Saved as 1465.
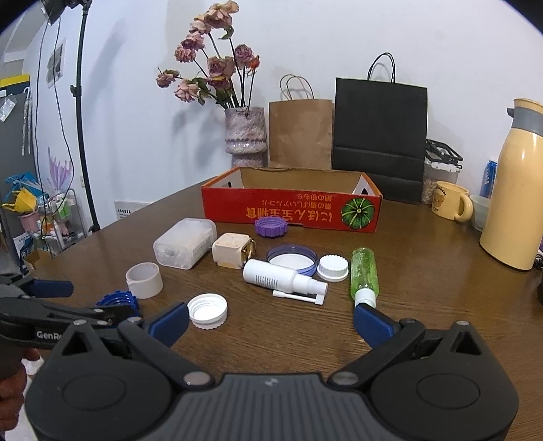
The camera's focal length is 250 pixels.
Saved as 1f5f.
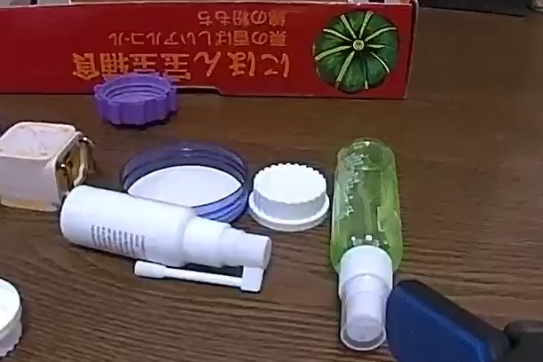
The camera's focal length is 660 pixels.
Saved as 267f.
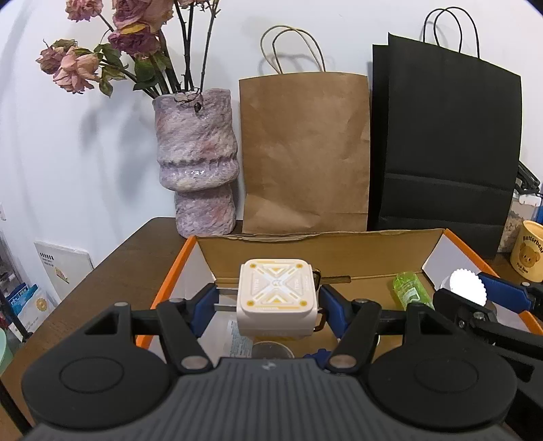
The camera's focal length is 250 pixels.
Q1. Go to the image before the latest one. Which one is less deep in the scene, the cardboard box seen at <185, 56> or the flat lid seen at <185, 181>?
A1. the flat lid

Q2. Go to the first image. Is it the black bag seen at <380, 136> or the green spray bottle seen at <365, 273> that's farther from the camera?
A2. the black bag

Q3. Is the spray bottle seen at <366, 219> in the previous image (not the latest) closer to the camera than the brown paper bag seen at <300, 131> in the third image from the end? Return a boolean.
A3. true

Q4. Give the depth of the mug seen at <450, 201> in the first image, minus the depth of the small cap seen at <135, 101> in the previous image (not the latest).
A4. 7.5 centimeters

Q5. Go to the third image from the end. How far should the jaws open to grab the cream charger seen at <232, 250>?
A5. around 5.8 centimeters

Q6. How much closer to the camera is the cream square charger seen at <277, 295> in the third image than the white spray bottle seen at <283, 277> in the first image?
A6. 14.8 centimeters

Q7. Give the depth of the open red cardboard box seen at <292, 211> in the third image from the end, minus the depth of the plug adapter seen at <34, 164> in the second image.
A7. 10.7 centimeters

